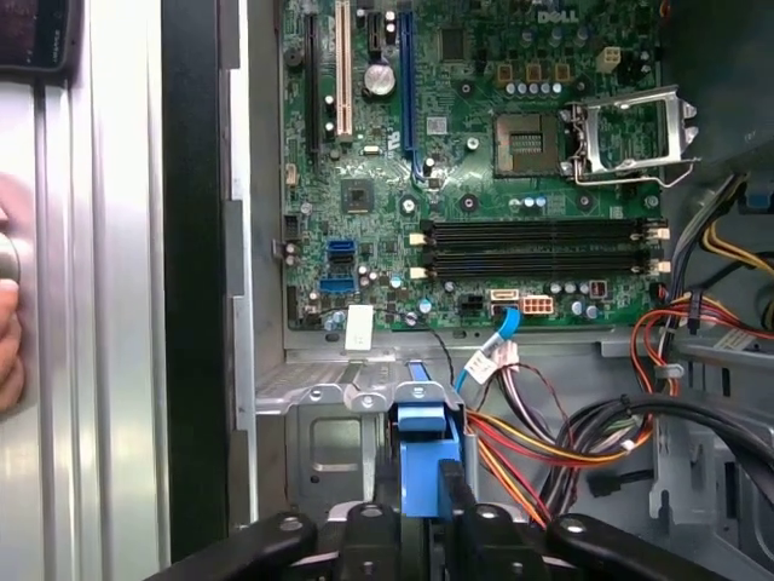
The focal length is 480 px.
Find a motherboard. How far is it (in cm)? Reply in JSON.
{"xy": [439, 205], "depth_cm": 31.1}
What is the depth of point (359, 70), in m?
0.310
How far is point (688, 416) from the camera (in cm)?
24.7
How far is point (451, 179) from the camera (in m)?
0.312
